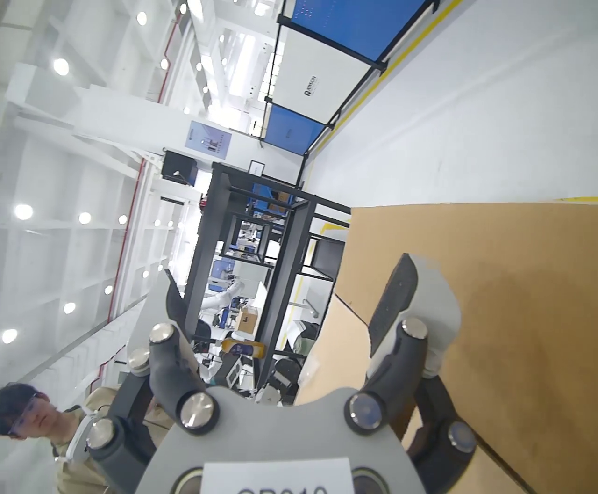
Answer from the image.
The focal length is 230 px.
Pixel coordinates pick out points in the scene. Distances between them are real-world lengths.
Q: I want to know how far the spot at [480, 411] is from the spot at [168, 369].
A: 5.3 in.
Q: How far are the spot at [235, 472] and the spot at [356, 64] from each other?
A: 125.4 in.
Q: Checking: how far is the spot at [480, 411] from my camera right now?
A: 3.8 in.
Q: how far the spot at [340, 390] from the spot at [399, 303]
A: 1.4 in.
